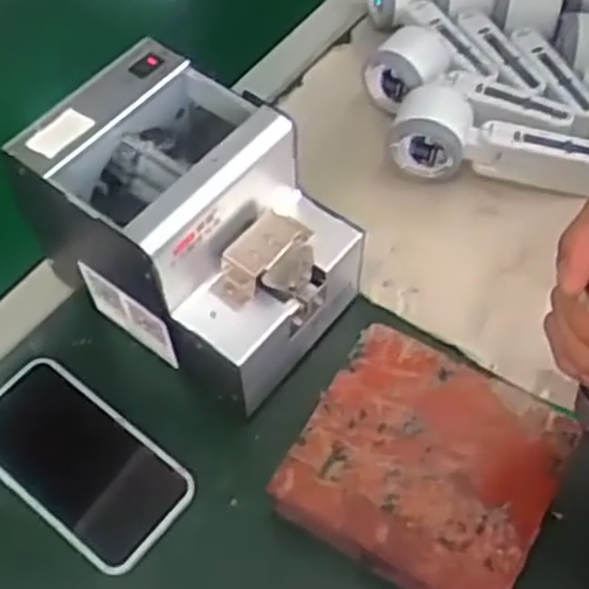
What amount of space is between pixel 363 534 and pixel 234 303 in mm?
152

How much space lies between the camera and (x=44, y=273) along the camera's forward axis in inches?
23.10

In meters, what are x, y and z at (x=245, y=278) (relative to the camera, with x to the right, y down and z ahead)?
(-0.029, -0.009, 0.483)

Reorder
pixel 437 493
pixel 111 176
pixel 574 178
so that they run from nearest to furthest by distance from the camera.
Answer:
pixel 437 493, pixel 111 176, pixel 574 178

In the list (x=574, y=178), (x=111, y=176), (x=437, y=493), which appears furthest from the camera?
(x=574, y=178)

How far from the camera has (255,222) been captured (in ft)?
1.620

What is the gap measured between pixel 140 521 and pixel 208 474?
4.9 cm

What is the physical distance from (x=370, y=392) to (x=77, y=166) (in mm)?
219

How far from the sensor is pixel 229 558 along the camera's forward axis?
0.489 m

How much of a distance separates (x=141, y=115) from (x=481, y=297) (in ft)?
0.855

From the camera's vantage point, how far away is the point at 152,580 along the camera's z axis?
48.1 cm

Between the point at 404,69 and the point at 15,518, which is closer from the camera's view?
the point at 15,518

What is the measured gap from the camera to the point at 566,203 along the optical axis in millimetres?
609

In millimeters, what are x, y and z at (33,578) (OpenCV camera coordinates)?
(-151, 164, 478)

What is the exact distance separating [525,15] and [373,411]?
0.377m

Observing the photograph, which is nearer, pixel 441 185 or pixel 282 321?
pixel 282 321

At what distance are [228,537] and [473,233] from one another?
0.281 meters

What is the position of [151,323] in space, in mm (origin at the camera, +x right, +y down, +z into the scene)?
(-90, 19, 518)

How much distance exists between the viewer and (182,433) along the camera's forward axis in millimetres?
526

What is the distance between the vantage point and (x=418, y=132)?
600 millimetres

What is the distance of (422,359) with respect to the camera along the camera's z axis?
0.509 metres

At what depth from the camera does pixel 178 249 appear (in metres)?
0.454

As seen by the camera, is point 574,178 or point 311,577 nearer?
point 311,577
